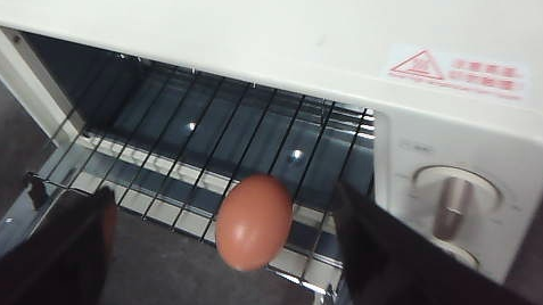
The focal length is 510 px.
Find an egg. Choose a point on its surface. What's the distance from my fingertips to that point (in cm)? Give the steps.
Where the fingertips would meet: at (227, 201), depth ~ 12.3 cm
Egg: at (255, 213), depth ~ 30.7 cm
Forward = object depth - fingertip depth = 30.7 - 12.3 = 18.4 cm
Right of the fingertips ~ 1.8 cm
Down from the fingertips ~ 5.1 cm
Total distance = sqrt(forward**2 + right**2 + down**2) = sqrt(18.4**2 + 1.8**2 + 5.1**2) = 19.2 cm
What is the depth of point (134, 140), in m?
0.466
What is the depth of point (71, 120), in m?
0.417
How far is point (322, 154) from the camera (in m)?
0.419
